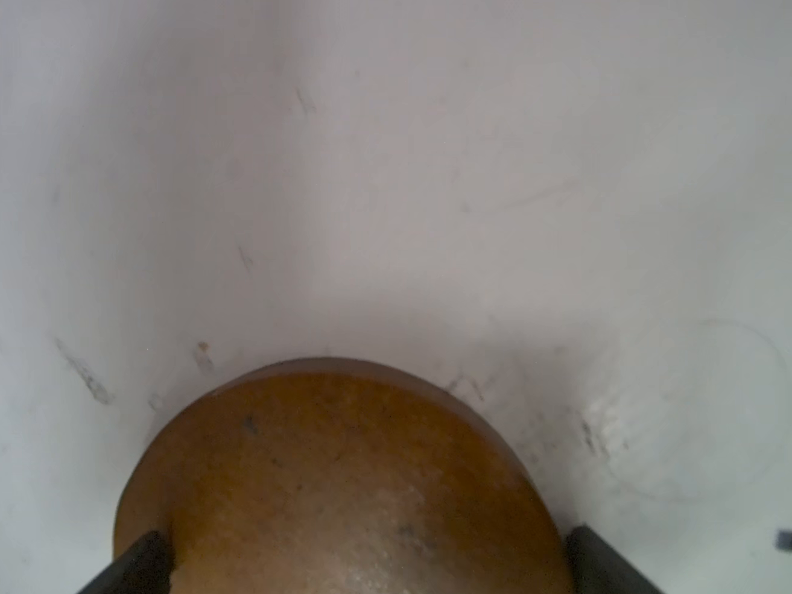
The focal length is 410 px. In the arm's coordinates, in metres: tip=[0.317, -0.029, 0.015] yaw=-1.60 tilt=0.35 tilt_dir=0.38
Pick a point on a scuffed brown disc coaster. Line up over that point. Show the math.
Scuffed brown disc coaster: at (371, 559)
Spot straight below the gripper: (368, 550)
Error right in the picture ≈ 0.001 m
Error up in the picture ≈ 0.002 m
Picture right, in the arm's axes = (cos(yaw), sin(yaw)) = (cos(-1.60), sin(-1.60)) = (-0.029, -1.000)
Picture up, in the arm's axes = (-sin(yaw), cos(yaw)) = (1.000, -0.029)
Move = error right × picture right + error up × picture up = 0.001 × (-0.029, -1.000) + 0.002 × (1.000, -0.029) = (0.002, -0.001) m
Target = tip + move = (0.317, -0.029) + (0.002, -0.001) = (0.319, -0.030) m
Length of the move = √(0.002² + (-0.001)²) = 0.002 m
Lined up before the move (within 0.02 m)? 0.002 < 0.02, so yes
